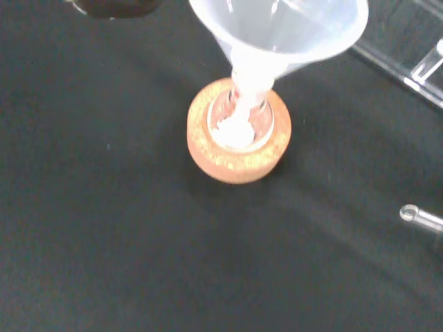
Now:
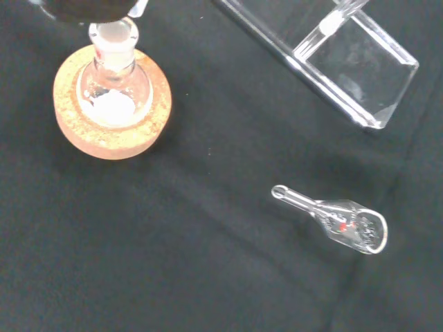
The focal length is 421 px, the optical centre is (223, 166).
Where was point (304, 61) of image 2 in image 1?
[424, 82]
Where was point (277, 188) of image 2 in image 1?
[406, 209]
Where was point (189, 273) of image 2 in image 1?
[316, 294]
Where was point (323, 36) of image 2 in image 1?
[441, 57]
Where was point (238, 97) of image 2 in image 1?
[355, 121]
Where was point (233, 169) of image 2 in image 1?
[355, 191]
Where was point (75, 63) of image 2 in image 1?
[205, 98]
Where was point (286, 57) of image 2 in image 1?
[404, 79]
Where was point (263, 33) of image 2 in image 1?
[376, 58]
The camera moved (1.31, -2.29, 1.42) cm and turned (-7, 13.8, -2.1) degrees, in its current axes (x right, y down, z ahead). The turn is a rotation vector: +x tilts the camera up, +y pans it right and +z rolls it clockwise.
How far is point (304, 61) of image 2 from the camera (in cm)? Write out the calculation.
Same point in image 1: (424, 82)
Lens distortion: small
Without the rotation = (424, 82) rotated by (7, -13.8, 2.1) degrees = (318, 41)
Parallax in y = 41 - 61 = -20 px
Pixels from centre = 41 - 166 = -125 px
Depth = (focal length · move down - pixels from centre · move ahead) / parallax = (421 · (-2.29) - (-125) · 1.42) / (-20) = (-964.09 - (-177.5)) / (-20) = -786.59 / (-20) = 39.3 cm
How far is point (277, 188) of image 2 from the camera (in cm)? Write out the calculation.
Same point in image 1: (406, 209)
Lens distortion: small
Without the rotation = (406, 209) rotated by (7, -13.8, 2.1) degrees = (294, 160)
Parallax in y = 160 - 188 = -28 px
Pixels from centre = 160 - 166 = -6 px
Depth = (focal length · move down - pixels from centre · move ahead) / parallax = (421 · (-2.29) - (-6) · 1.42) / (-28) = (-964.09 - (-8.52)) / (-28) = -955.57 / (-28) = 34.1 cm
